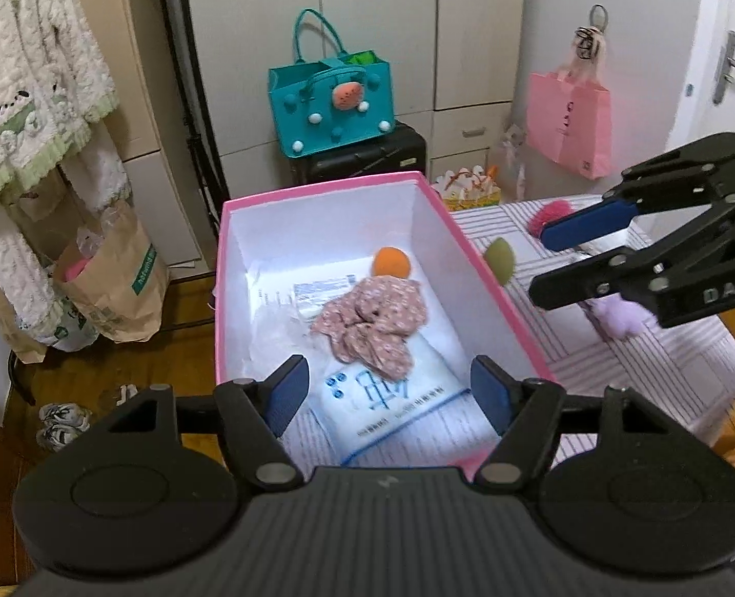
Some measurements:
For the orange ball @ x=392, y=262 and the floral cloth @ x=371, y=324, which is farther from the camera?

the orange ball

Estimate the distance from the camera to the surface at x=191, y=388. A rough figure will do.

1049 mm

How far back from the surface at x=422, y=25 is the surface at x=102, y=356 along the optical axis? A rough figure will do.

228 mm

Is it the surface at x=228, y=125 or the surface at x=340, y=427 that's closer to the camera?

the surface at x=340, y=427

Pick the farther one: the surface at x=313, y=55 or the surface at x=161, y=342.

the surface at x=161, y=342

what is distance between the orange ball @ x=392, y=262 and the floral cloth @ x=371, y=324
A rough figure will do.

101 mm

